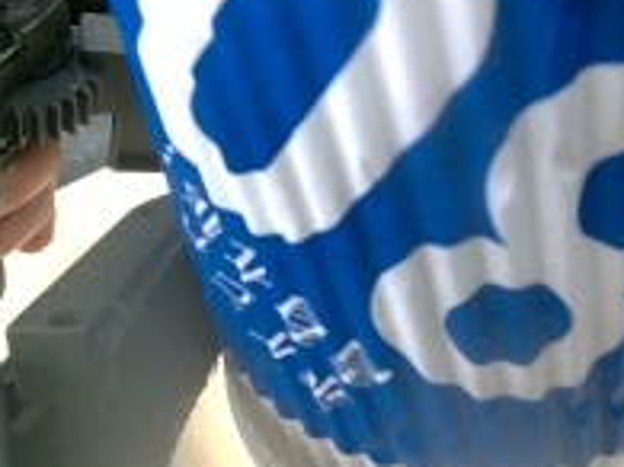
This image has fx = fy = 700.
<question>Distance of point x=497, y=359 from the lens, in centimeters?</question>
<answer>6.0cm.</answer>
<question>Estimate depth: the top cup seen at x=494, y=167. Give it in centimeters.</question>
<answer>It's roughly 4.9cm from the lens.</answer>
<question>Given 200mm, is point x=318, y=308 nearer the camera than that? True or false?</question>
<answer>True</answer>
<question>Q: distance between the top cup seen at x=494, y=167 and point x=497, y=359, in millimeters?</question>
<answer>Around 20mm, point to point.</answer>
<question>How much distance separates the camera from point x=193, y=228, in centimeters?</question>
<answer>Point x=193, y=228 sits about 6.8cm away.</answer>
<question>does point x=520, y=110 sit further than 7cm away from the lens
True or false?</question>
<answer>False</answer>
